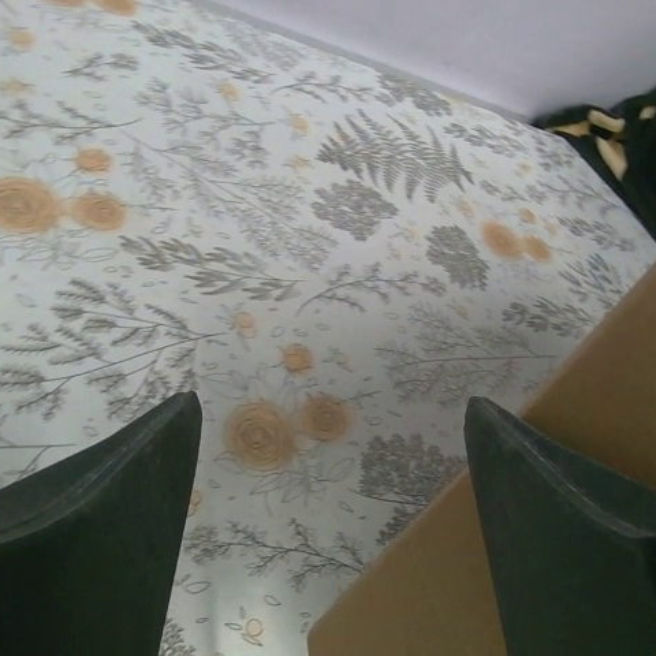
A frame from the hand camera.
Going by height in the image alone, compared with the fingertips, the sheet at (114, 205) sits higher.
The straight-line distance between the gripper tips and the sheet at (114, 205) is 25.6 centimetres.
